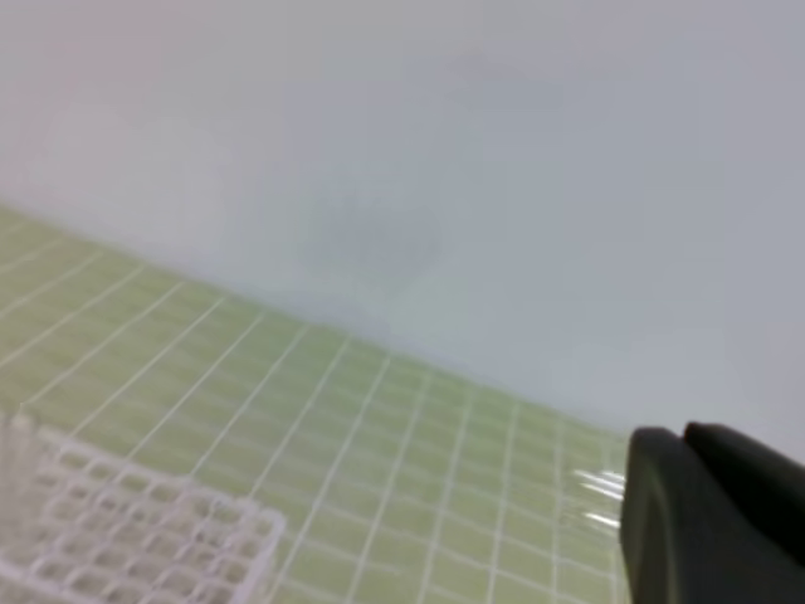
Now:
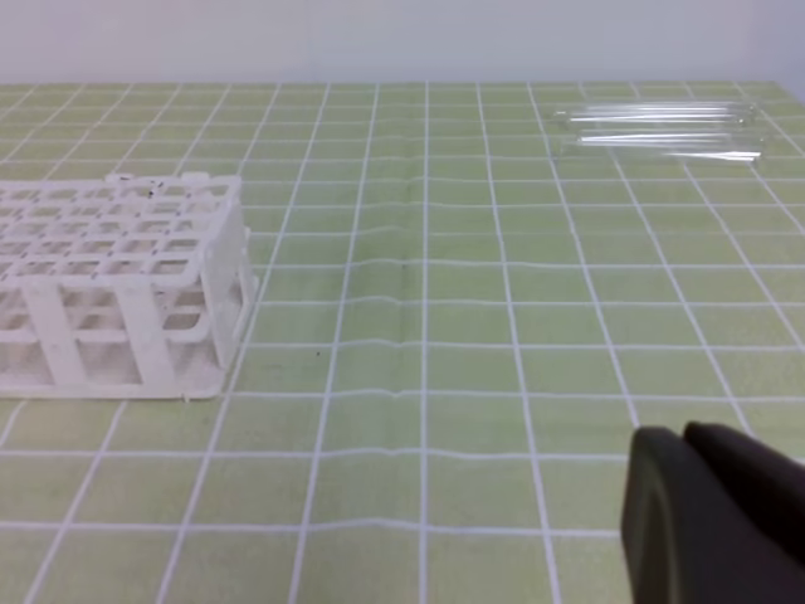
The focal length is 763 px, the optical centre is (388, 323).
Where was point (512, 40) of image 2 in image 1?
[556, 380]
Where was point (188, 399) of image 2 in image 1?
out of view
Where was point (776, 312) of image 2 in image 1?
out of view
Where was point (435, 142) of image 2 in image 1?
[461, 467]
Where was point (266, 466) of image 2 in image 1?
out of view
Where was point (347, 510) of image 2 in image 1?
out of view
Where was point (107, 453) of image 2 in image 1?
out of view
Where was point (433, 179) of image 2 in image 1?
[448, 514]
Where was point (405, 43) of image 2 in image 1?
[464, 348]
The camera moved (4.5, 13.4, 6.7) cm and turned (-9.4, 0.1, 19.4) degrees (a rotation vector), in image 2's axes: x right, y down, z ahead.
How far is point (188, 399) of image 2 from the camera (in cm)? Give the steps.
Match in image 1: out of view, so can't triangulate
Estimated depth ≈ 36.9 cm
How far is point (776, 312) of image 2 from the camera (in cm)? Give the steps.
Match in image 1: out of view, so can't triangulate
Estimated depth ≈ 42.1 cm
